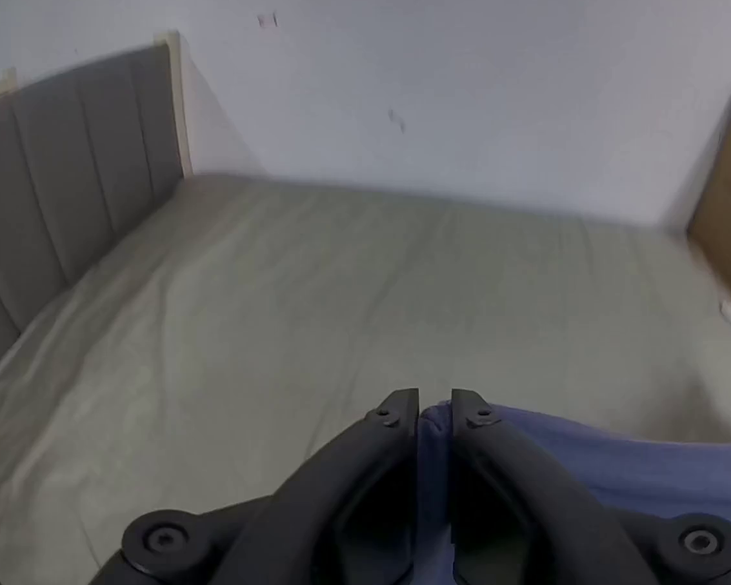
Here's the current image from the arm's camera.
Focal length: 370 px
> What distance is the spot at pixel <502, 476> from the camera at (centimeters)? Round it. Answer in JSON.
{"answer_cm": 7}
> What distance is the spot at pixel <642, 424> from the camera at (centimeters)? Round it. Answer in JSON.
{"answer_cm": 39}
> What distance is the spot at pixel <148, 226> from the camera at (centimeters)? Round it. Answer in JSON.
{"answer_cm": 74}
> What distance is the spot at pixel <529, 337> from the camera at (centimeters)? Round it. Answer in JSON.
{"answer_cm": 53}
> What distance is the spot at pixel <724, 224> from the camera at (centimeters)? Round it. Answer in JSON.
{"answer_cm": 64}
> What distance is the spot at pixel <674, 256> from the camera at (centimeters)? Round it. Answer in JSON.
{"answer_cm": 71}
